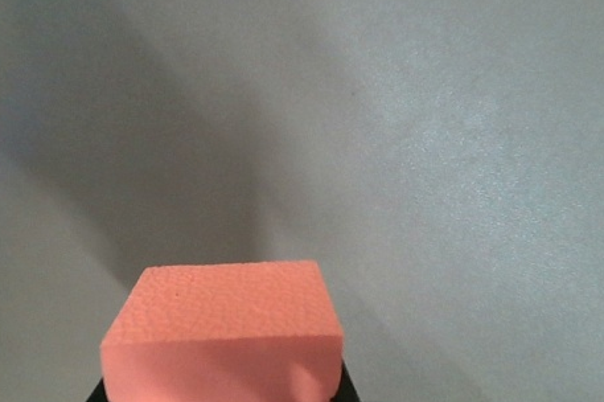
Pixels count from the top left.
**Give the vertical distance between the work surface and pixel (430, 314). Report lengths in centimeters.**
About 0.0 centimetres

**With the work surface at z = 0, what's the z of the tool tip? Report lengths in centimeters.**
About 7.8 centimetres

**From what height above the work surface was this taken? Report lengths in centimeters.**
About 22.0 centimetres

